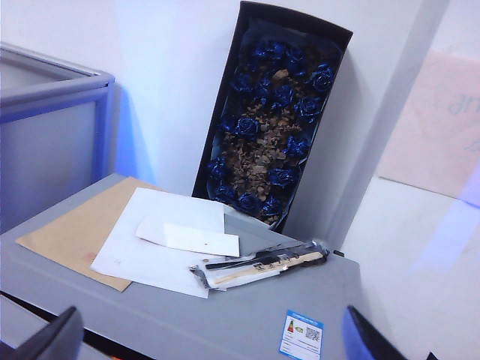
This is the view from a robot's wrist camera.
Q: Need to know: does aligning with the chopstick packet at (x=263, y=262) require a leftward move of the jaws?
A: No
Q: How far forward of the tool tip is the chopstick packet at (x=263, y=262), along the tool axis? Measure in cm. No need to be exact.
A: 28
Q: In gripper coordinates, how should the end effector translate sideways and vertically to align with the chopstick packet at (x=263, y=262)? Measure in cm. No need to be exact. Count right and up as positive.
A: 3, -26
